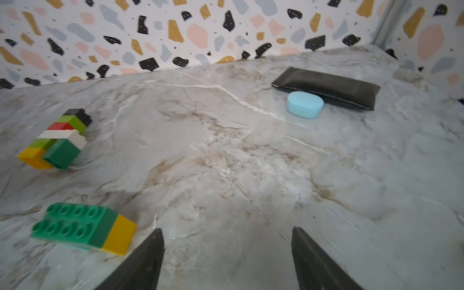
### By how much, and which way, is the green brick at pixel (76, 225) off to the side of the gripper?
Roughly 14.6 centimeters left.

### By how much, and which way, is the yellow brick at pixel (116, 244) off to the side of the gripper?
Roughly 12.1 centimeters left.

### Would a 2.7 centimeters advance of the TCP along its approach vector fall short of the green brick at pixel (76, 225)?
Yep

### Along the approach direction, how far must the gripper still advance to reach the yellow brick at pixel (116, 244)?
That'd be 4.8 centimeters.

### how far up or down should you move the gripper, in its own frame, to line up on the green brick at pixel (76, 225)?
Go 4.6 centimeters down.

